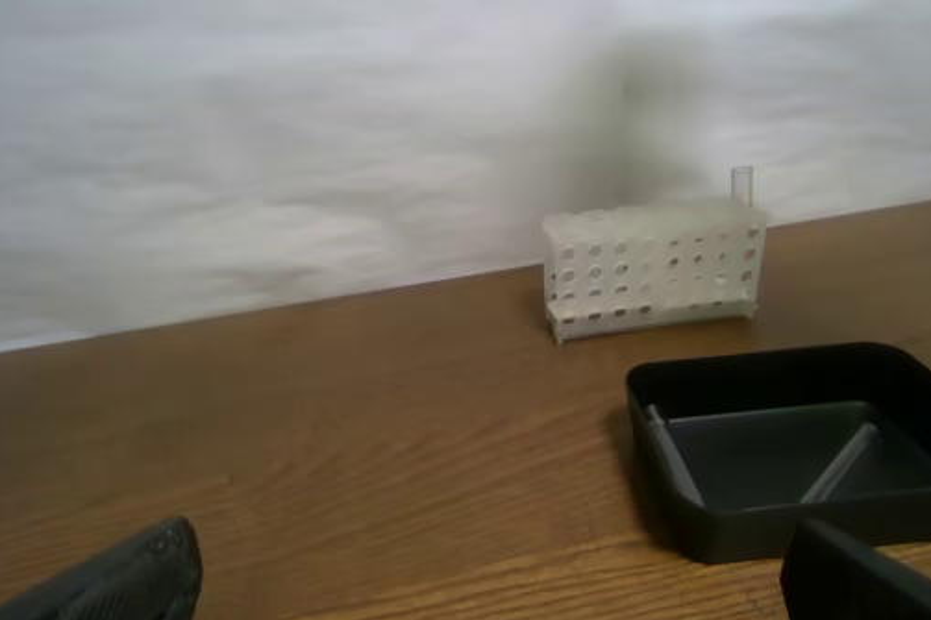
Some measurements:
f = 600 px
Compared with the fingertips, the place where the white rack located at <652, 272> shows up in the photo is higher.
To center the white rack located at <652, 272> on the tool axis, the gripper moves 123 millimeters right and 98 millimeters down.
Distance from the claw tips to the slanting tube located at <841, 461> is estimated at 344 millimeters.
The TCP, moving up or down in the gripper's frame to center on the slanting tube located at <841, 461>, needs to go 155 millimeters down.
